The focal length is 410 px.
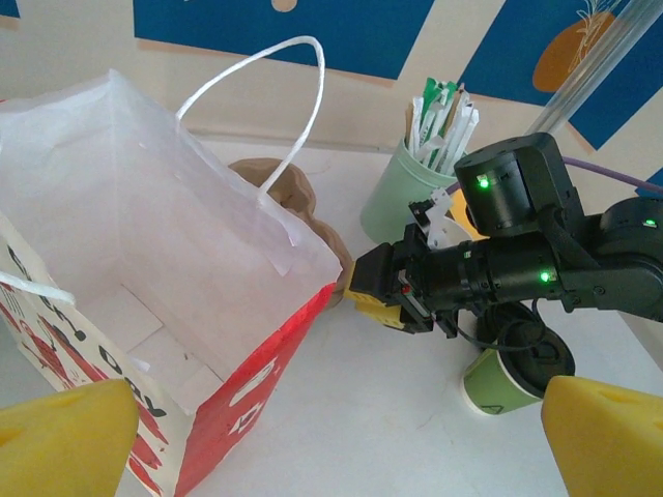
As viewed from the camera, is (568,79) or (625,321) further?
(568,79)

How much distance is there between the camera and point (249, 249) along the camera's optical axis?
0.281 m

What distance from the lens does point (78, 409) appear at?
7.6 centimetres

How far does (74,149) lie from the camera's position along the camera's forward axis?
0.283m

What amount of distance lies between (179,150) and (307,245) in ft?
0.361

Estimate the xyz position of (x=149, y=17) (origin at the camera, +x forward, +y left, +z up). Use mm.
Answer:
(524, 237, 301)

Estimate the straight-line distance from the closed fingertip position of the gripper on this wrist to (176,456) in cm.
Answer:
16.0

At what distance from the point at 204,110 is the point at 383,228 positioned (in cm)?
34.5

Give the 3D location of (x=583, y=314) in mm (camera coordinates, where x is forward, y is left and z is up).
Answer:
(680, -424, -112)

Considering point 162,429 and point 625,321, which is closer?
point 162,429

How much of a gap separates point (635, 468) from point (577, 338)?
672 mm

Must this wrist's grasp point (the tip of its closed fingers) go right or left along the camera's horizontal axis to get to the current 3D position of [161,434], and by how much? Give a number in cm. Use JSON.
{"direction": "left", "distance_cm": 8.6}

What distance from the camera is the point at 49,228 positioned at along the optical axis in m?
0.318

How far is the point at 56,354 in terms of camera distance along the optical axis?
0.863 feet

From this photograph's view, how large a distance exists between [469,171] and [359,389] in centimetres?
28.7

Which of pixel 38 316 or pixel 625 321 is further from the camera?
pixel 625 321

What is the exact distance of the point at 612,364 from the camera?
2.055 feet

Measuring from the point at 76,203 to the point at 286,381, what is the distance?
26.9 cm

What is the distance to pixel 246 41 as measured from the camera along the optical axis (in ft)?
1.922

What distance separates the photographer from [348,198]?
2.207 ft

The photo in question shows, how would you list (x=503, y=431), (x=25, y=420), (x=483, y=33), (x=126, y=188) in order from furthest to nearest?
(x=483, y=33)
(x=503, y=431)
(x=126, y=188)
(x=25, y=420)

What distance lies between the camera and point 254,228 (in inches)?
10.39

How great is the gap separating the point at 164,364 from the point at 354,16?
1.775ft

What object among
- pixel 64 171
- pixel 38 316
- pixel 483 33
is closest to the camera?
pixel 38 316

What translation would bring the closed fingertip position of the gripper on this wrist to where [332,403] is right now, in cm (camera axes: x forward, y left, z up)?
(35.4, 0.2, -13.6)

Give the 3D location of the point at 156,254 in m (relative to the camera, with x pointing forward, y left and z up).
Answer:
(0.368, 0.159, -0.006)

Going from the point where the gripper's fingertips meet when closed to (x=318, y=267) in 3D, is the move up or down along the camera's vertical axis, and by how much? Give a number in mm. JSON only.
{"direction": "up", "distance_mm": 23}
